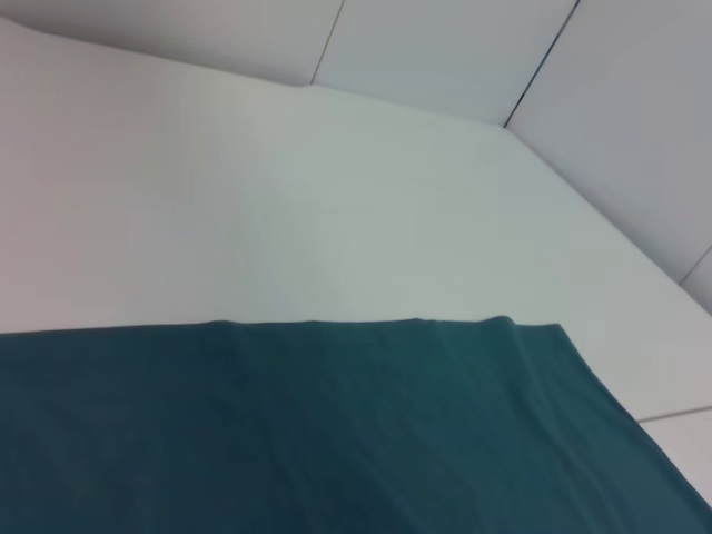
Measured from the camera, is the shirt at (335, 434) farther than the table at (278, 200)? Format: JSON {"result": false}
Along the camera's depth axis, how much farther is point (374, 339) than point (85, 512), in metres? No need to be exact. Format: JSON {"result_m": 0.20}
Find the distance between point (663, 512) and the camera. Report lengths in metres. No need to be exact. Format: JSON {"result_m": 0.50}
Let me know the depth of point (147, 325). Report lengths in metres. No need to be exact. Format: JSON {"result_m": 0.45}
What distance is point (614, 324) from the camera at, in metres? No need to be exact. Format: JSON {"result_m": 0.73}
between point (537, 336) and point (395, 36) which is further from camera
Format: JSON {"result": "point (395, 36)"}
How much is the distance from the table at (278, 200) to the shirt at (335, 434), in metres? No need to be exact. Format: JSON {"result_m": 0.28}
